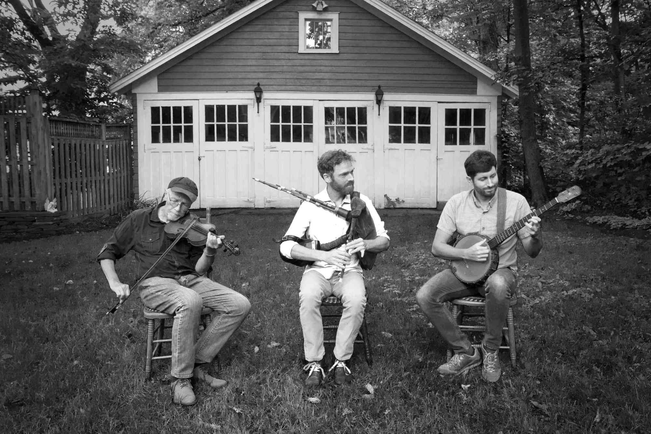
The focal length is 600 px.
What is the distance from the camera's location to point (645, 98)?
10.8 metres

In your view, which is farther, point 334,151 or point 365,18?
point 365,18

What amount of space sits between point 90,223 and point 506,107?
1417 cm

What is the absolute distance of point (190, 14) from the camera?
2134 cm

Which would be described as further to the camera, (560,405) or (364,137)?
(364,137)

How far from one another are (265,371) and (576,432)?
79.2 inches

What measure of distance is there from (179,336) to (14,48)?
12.1 metres

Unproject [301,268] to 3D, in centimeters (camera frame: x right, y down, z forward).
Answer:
(-29, 62, 725)

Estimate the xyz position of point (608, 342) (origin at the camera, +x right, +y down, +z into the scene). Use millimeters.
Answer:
(2140, 951, 4523)

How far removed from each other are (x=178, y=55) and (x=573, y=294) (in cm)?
987

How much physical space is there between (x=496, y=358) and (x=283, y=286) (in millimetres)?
2919

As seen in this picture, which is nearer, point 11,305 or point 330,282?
point 330,282

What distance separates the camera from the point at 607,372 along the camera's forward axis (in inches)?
159

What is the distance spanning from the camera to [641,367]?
4.07 meters

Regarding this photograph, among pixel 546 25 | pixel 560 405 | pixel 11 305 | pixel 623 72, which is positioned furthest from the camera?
pixel 546 25

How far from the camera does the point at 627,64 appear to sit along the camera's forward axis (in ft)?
37.2

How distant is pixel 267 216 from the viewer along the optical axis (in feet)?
41.4

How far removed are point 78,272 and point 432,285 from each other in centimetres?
473

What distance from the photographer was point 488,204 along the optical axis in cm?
424

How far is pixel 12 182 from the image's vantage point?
10.5 metres

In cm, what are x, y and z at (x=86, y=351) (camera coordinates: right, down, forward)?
(-178, 100, 445)

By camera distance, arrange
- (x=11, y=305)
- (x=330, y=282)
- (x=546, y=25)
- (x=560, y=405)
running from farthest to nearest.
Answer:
(x=546, y=25) → (x=11, y=305) → (x=330, y=282) → (x=560, y=405)

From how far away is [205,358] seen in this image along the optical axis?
396 centimetres
